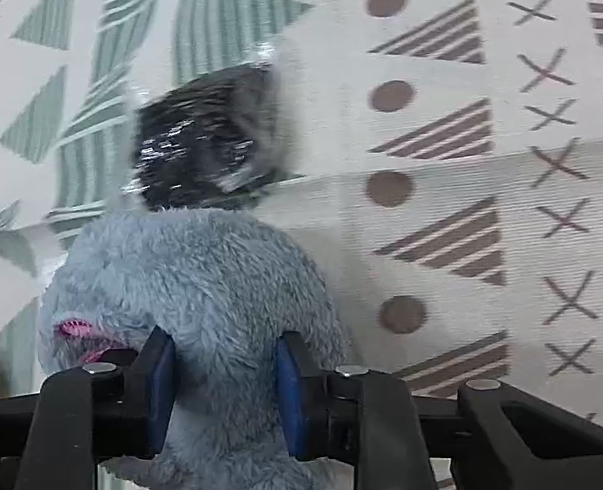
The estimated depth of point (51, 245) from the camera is 32.0 cm.
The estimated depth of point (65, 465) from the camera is 6.6 cm.
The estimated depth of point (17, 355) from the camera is 33.5 cm.
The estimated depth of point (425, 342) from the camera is 21.4 cm.
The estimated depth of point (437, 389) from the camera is 20.9 cm.
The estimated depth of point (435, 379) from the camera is 21.0 cm.
